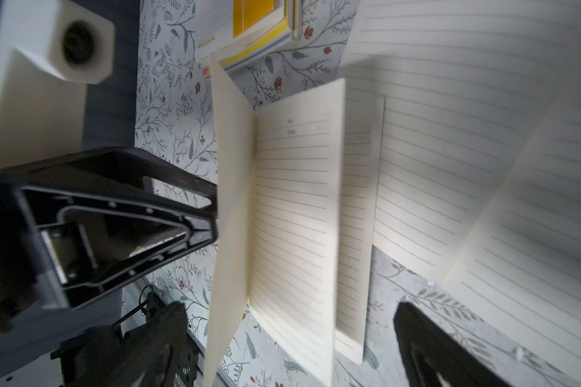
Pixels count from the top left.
Before approaching the notebook near (492, 74), how far must I move horizontally and vertically to be lined up? No need to be exact. Don't use digits. -> right by twelve centimetres, up by nine centimetres
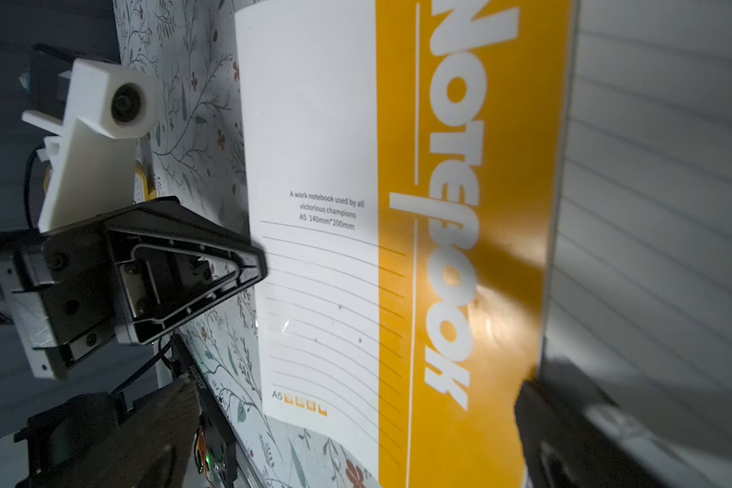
Before approaching the lined page near (699, 291), how far must I move horizontally and vertically to be lined up? No need to be exact. Don't use digits. -> right by seven centimetres, up by four centimetres
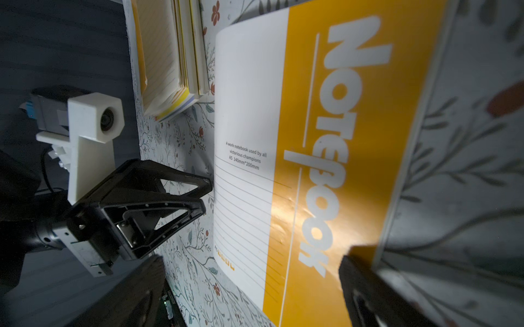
Before approaching the lined page near (155, 11), how far must I move horizontally and vertically to be lined up? No need to be exact. Don't use digits. -> left by ten centimetres, up by thirteen centimetres
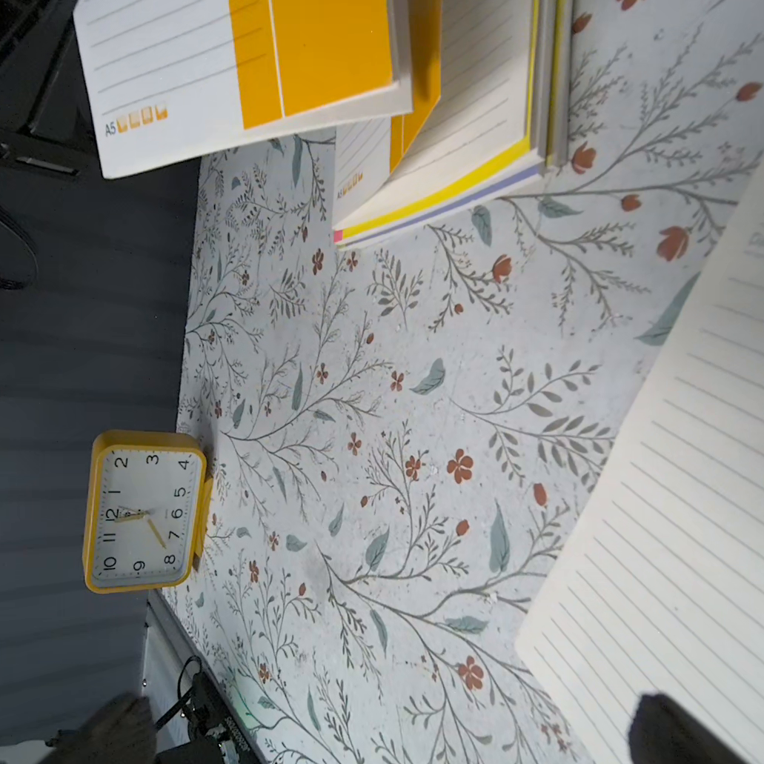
Before approaching the notebook near (208, 75), how far must I move horizontally and vertically to be lined up? No need to be exact. Don't use digits. -> left by seven centimetres, up by twelve centimetres
